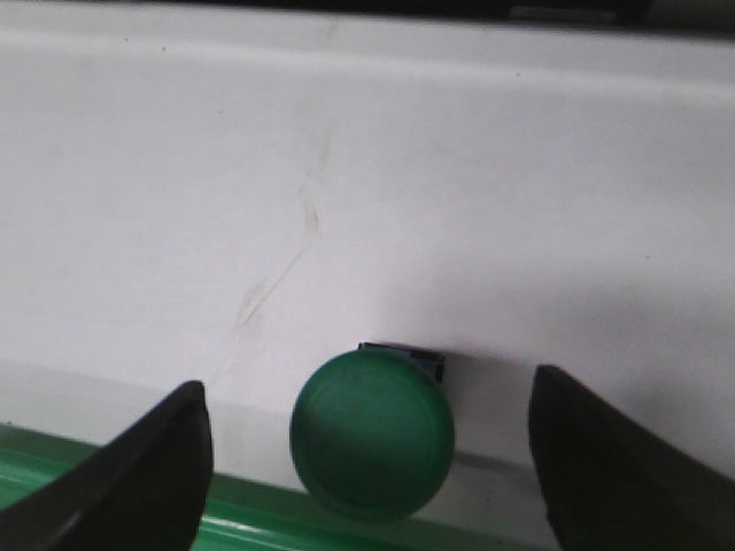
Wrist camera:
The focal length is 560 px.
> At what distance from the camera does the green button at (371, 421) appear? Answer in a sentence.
In camera coordinates, the green button at (371, 421) has a depth of 13.1 centimeters.
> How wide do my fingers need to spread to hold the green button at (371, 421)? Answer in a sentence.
The estimated width of the green button at (371, 421) is 3.8 centimeters.
